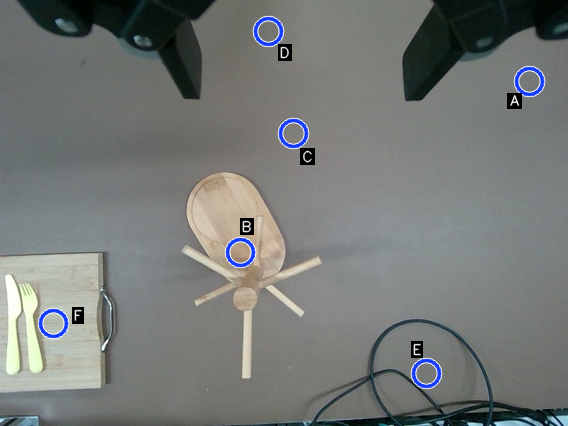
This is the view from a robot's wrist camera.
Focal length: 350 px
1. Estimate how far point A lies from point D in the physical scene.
About 50.4 cm
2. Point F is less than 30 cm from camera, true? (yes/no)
No
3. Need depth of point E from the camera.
About 62.9 cm
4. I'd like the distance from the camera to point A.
About 64.8 cm
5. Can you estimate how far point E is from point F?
About 68.0 cm
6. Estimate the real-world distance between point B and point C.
About 23.9 cm
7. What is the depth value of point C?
About 64.1 cm
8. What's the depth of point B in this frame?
About 62.2 cm
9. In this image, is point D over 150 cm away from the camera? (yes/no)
No
